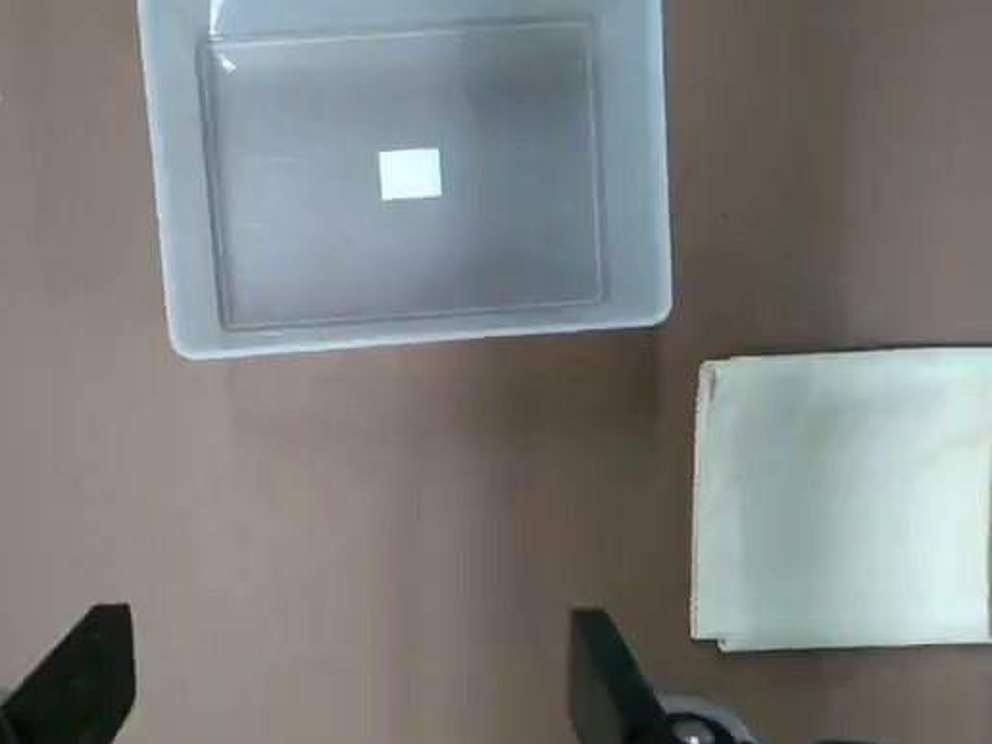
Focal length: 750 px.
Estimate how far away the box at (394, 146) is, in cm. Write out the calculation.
Real size ≈ 32.7 cm
Edge pixels: (152, 165), (666, 126)
Size in pixels = √((666 - 152)² + (165 - 126)²) = 515 px
Distance = focal length · real size / size in pixels = 750 · 32.7 / 515 = 47.6 cm
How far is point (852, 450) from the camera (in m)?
0.589
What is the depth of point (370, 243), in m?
0.574
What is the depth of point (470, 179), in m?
0.571
